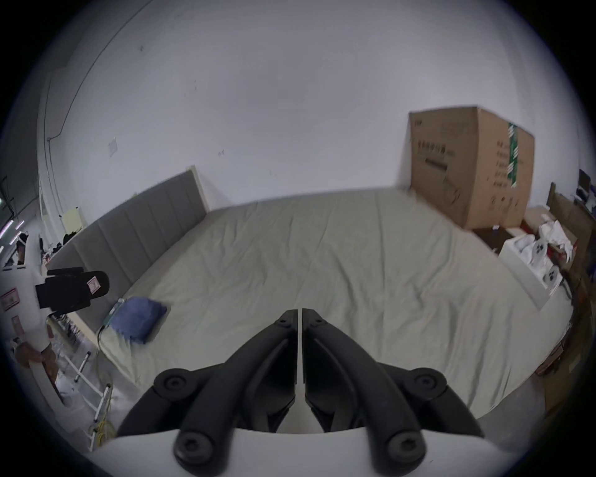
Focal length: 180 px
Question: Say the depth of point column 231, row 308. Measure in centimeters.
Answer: 42.5 centimeters

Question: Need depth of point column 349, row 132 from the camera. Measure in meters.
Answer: 0.906 meters

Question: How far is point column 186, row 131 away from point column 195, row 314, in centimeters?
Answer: 124.9 centimeters

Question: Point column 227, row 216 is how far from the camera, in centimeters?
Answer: 103.3 centimeters

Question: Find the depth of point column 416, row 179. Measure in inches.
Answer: 35.6 inches

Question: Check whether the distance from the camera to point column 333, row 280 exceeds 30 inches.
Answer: no

